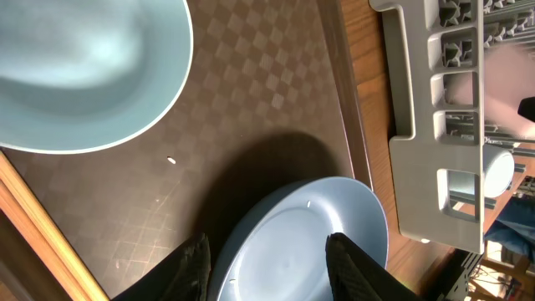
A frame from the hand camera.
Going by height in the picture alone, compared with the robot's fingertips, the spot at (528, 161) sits higher.
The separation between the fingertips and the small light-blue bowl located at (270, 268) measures 0.189 m.
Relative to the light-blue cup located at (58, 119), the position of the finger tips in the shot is lower.
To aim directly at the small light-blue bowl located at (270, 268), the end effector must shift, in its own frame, down.
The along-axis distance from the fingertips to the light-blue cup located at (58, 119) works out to 0.078 m.
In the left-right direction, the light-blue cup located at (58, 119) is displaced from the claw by 0.123 m left.
